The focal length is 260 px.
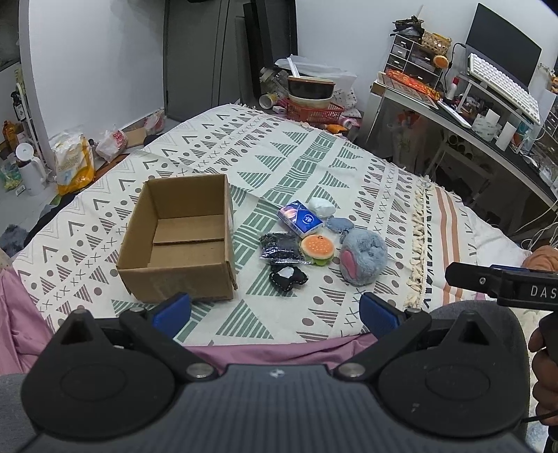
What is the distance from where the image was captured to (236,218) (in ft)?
1.645

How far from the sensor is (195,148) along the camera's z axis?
0.647 m

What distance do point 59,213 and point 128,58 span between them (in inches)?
49.49

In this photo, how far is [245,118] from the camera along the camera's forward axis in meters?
0.773

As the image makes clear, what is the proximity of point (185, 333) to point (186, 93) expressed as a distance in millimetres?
1645

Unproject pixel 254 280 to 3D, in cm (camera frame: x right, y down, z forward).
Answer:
(-3.5, 7.7, 41.0)

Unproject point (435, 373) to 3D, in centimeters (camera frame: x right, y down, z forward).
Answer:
(4.2, 3.7, 5.1)

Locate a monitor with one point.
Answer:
(502, 52)

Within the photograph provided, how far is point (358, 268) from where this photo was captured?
0.404 m

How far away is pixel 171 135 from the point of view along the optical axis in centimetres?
67.8

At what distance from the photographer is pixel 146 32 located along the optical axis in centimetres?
109.0

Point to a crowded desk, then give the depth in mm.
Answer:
[488, 135], 546 mm

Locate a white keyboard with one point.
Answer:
(502, 87)

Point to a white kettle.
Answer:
[29, 167]

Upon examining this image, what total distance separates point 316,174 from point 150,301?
1.534ft

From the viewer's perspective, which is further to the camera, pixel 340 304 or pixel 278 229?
pixel 278 229

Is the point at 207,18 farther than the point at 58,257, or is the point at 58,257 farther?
the point at 207,18

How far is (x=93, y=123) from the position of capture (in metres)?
1.129

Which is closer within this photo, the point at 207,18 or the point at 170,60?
the point at 207,18

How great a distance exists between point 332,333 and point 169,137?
25.80 inches

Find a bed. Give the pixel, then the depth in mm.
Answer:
(348, 167), 653 mm

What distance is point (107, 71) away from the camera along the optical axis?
1025 mm
